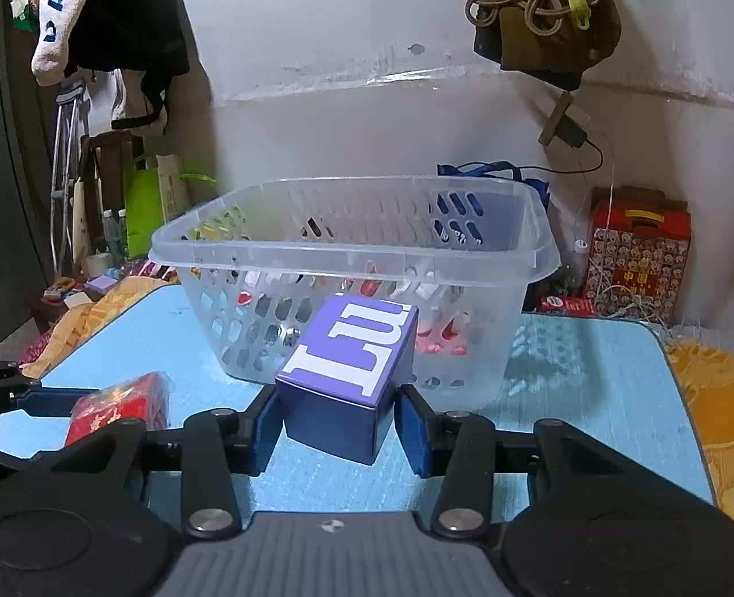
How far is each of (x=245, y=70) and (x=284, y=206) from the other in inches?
33.31

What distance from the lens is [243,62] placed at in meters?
1.021

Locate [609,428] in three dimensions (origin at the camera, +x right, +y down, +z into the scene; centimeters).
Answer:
(17.5, 9.3, 26.0)

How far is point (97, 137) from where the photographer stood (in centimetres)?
126.9

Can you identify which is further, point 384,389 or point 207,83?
point 207,83

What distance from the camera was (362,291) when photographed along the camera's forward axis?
0.248 meters

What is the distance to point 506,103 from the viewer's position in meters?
0.866

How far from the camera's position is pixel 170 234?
309 mm

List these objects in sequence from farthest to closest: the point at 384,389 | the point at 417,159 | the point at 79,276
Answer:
the point at 79,276 → the point at 417,159 → the point at 384,389

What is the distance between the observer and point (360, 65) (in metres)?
0.936

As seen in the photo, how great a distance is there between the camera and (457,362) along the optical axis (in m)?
0.266

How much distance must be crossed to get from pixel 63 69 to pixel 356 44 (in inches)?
28.88

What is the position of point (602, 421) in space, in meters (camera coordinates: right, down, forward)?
(0.172, 0.089, 0.267)

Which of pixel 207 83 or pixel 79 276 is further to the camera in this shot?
pixel 79 276

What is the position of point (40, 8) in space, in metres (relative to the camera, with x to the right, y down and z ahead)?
(-0.791, -0.720, 0.625)

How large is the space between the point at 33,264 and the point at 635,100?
2852 millimetres

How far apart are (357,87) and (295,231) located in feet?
2.285

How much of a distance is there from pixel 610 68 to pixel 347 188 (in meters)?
0.766

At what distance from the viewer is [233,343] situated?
320mm

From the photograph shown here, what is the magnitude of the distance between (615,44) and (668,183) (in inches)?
15.71

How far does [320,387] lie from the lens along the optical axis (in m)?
0.122

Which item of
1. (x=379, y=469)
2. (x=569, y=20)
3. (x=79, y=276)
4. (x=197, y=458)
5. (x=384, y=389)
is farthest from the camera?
(x=79, y=276)

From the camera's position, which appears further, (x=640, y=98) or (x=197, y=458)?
(x=640, y=98)
